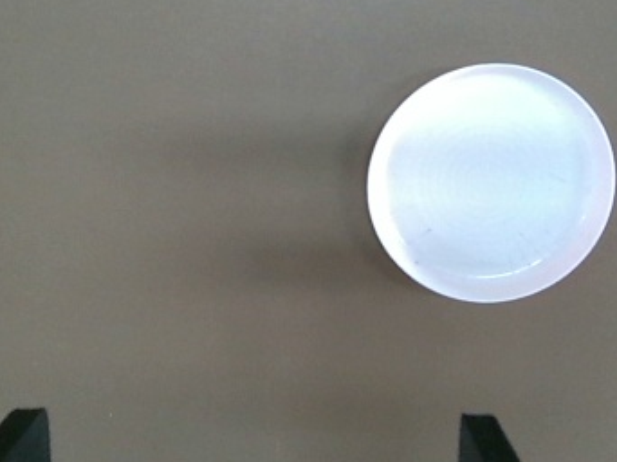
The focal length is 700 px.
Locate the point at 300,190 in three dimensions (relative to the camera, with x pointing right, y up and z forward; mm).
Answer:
(-6, 33, 554)

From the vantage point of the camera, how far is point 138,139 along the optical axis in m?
0.550

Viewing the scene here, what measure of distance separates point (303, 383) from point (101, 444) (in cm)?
19.0

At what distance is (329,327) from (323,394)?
0.200 ft

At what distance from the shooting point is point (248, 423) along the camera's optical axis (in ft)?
2.019

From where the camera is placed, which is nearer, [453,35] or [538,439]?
[453,35]

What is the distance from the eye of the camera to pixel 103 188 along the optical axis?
0.563 m

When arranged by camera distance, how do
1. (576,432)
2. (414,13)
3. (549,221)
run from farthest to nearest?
(576,432), (549,221), (414,13)

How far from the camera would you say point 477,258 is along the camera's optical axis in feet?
1.822

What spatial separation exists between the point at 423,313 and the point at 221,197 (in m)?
0.189

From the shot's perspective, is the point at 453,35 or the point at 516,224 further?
the point at 516,224

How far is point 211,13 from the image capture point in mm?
518

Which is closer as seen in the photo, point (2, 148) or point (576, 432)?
point (2, 148)

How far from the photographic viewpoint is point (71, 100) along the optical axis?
54.3 centimetres

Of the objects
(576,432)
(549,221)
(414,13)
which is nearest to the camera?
(414,13)

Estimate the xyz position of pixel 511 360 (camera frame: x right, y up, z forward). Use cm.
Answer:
(16.8, -10.5, 58.6)

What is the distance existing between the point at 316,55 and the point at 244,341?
244 millimetres

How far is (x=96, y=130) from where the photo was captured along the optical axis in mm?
549

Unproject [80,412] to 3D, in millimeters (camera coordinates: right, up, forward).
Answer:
(-200, -158, 622)

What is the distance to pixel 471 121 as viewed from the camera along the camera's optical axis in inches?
20.64

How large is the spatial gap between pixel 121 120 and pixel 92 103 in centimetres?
2.6

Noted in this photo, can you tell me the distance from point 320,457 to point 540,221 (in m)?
0.276

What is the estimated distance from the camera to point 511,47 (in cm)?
51.4
